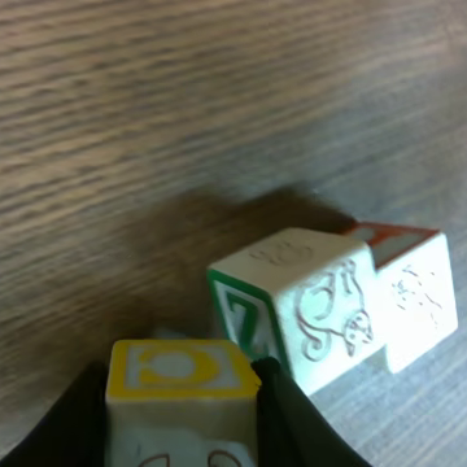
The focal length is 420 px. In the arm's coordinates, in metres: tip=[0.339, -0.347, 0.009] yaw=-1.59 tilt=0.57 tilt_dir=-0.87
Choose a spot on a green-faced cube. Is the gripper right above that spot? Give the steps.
Green-faced cube: at (293, 286)
Spot straight below the gripper: (183, 383)
Gap right in the picture ~ 0.022 m
Gap up in the picture ~ 0.022 m
Picture right, in the arm's axes = (cos(yaw), sin(yaw)) = (cos(-1.59), sin(-1.59)) = (-0.019, -1.000)
Picture up, in the arm's axes = (-sin(yaw), cos(yaw)) = (1.000, -0.019)
Move = gap right * picture right + gap up * picture up = 0.022 * (-0.019, -1.000) + 0.022 * (1.000, -0.019) = (0.022, -0.022) m
Target = tip + move = (0.339, -0.347) + (0.022, -0.022) = (0.361, -0.369) m
Distance to move = sqrt(0.022**2 + (-0.022)**2) = 0.031 m
Lined up (within 0.02 m)? 0.031 >= 0.02, so no
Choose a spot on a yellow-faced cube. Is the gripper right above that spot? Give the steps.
Yellow-faced cube: at (180, 396)
Spot straight below the gripper: (183, 383)
Gap right in the picture ~ -0.008 m
Gap up in the picture ~ 0.006 m (measured parallel to the ground, though from here the point appears below the landing spot)
Picture right, in the arm's axes = (cos(yaw), sin(yaw)) = (cos(-1.59), sin(-1.59)) = (-0.019, -1.000)
Picture up, in the arm's axes = (-sin(yaw), cos(yaw)) = (1.000, -0.019)
Move = gap right * picture right + gap up * picture up = -0.008 * (-0.019, -1.000) + 0.006 * (1.000, -0.019) = (0.006, 0.008) m
Target = tip + move = (0.339, -0.347) + (0.006, 0.008) = (0.345, -0.339) m
Distance to move = sqrt(0.006**2 + 0.008**2) = 0.010 m
Lined up (within 0.02 m)? 0.010 < 0.02, so yes
